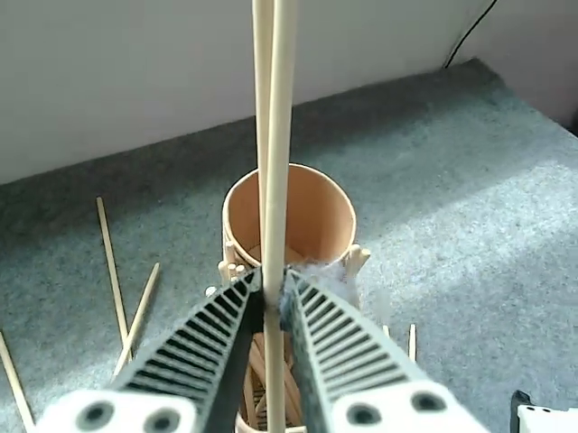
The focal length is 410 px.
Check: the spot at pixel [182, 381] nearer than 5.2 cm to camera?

no

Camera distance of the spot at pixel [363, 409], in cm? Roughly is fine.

8 cm

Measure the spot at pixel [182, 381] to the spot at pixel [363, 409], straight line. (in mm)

37 mm

